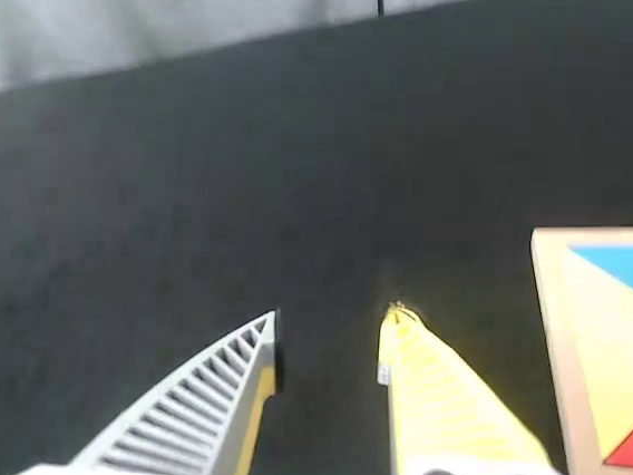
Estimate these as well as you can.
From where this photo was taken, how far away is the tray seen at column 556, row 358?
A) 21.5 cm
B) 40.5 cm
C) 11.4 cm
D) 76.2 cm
A) 21.5 cm
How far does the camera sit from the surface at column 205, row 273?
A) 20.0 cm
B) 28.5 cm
B) 28.5 cm
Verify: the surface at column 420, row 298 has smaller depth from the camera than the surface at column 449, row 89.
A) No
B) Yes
B) Yes
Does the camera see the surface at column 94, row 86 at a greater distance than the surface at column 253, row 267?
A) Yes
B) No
A) Yes
